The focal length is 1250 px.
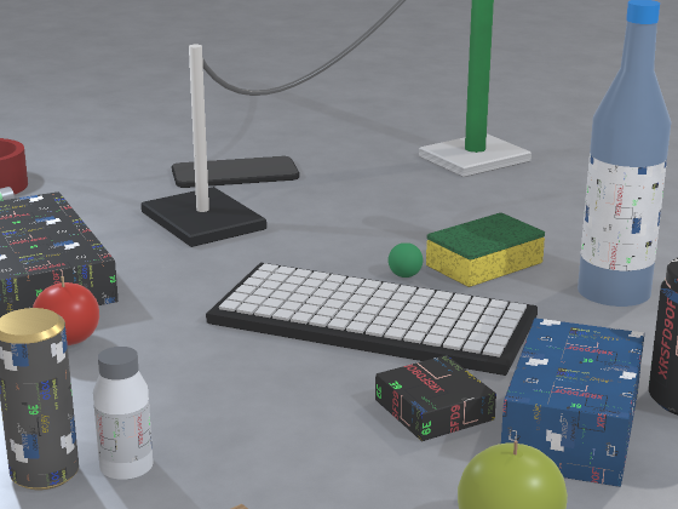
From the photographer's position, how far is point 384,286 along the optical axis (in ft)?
4.168

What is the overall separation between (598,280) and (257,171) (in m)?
0.522

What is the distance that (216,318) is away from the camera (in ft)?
4.009

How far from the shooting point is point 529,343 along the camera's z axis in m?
1.058

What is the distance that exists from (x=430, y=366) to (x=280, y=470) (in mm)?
178

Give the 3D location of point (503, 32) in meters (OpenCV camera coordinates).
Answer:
(0.308, -0.416, 2.348)

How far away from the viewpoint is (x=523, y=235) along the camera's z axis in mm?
1341

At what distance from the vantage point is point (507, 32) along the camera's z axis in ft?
7.703

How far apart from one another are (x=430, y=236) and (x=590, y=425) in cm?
42.1

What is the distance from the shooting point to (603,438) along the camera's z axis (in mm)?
958

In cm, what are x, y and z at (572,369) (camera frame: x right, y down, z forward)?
(19.0, 9.3, 101.7)

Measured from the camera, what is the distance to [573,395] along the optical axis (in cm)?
97.7

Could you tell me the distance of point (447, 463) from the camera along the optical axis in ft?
3.287

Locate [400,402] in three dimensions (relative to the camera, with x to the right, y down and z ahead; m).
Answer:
(0.052, 0.125, 1.052)

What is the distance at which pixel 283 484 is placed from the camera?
3.200 ft
